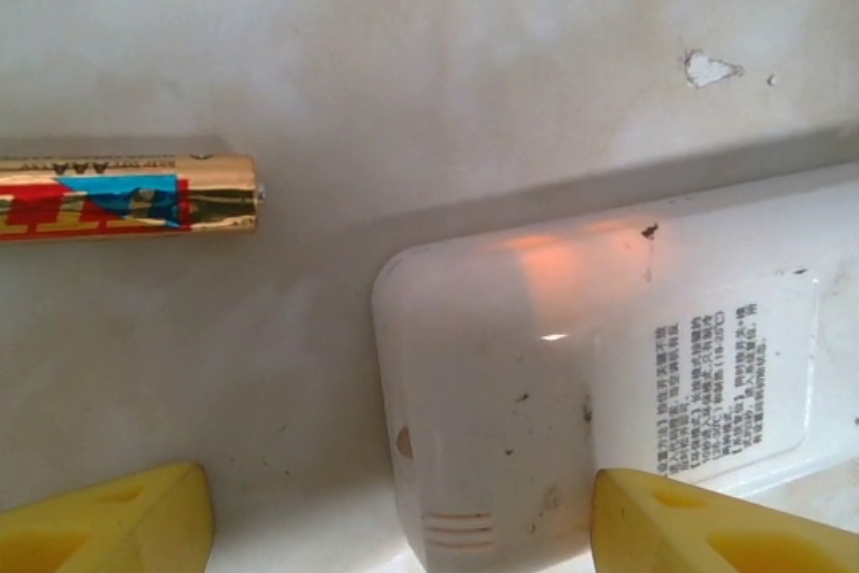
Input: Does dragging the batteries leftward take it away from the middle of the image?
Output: Yes.
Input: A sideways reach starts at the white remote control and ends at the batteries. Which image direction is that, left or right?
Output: Left.
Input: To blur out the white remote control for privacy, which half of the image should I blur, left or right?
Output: Right.
